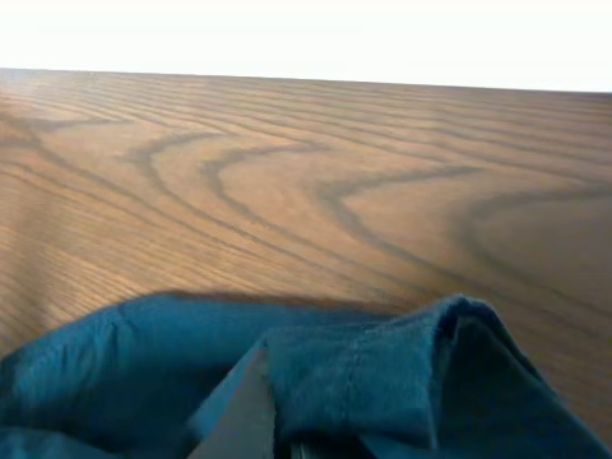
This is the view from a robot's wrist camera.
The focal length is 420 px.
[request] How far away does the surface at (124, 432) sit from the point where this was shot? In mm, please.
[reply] 279 mm.
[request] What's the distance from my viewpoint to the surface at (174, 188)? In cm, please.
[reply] 36 cm.
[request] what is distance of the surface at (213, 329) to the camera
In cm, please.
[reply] 28 cm.
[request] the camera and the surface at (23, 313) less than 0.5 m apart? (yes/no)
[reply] Yes.
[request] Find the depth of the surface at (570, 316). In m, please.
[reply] 0.22 m.
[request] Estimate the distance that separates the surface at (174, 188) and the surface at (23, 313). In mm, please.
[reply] 183 mm.
